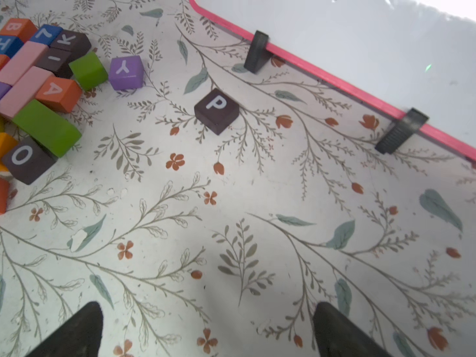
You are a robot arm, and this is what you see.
| the pink bar at (21, 94) above/below tool axis (wrist cam) | Up 0.072 m |
| TCP correction for the green block at (52, 131) | Left 0.145 m / up 0.045 m |
| the pink bar at (21, 94) lateral side | Left |
